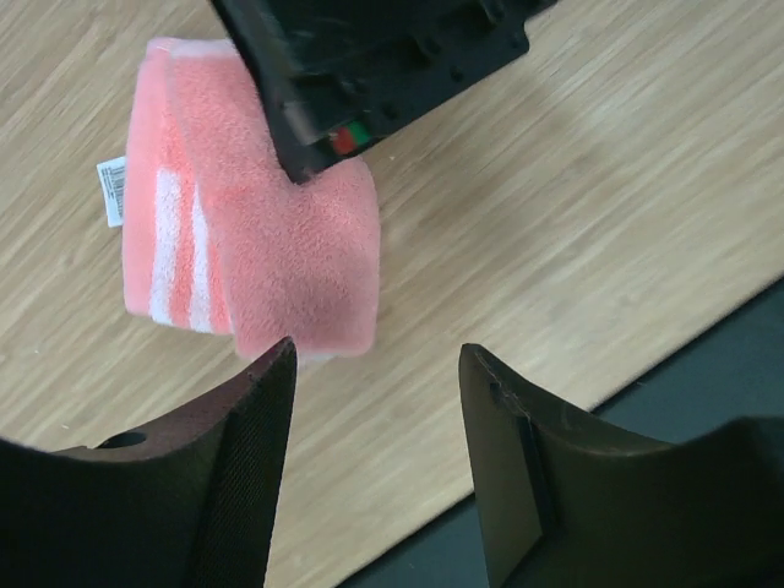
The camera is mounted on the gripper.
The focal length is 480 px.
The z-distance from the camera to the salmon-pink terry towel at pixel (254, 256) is 17.7 cm.
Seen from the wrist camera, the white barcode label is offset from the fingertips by 12.9 cm to the left.
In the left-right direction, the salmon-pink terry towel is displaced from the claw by 4.7 cm to the left.
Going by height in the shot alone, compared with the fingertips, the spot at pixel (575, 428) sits lower.
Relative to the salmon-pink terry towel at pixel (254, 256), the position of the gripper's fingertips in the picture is lower.
